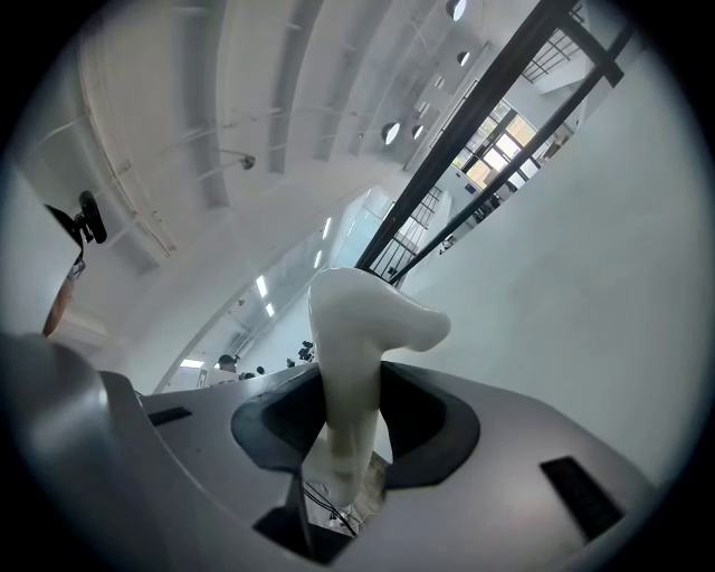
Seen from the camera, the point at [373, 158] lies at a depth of 5.54 m.
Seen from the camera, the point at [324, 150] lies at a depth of 3.90 m.
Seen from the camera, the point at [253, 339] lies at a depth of 5.87 m.
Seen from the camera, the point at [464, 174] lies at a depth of 5.64 m.
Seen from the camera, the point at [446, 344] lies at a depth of 0.30 m.
